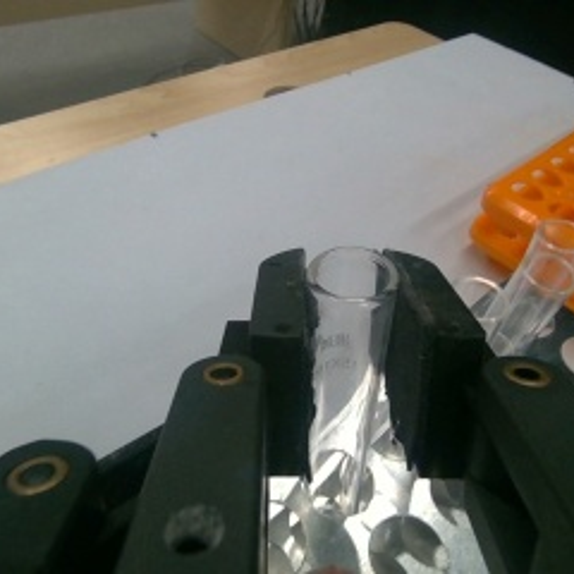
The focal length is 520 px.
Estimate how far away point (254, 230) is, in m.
0.305
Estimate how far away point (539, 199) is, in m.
0.278
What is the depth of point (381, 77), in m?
0.469
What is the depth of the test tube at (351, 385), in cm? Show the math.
Actual size ≈ 5.6 cm
Endpoints: (351, 247), (351, 513)
Size in pixels = 513 - 247 = 266 px
Distance from the camera = focal length × actual size / size in pixels = 520 × 5.6 / 266 = 10.9 cm
